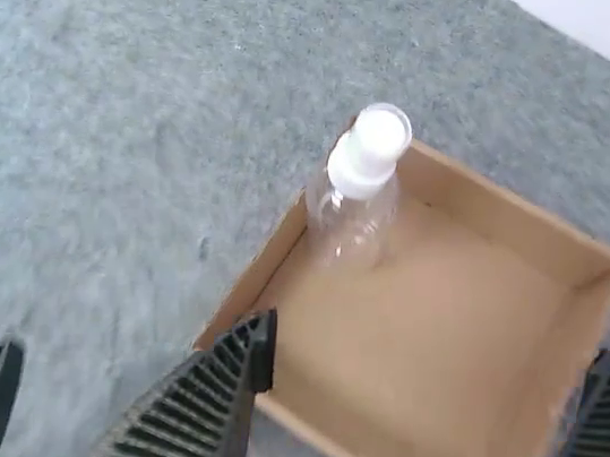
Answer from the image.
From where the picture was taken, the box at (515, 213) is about 300 millimetres away.
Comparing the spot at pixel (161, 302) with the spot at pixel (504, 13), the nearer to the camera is the spot at pixel (161, 302).
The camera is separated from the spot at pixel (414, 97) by 389 millimetres.
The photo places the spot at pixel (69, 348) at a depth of 320 millimetres.
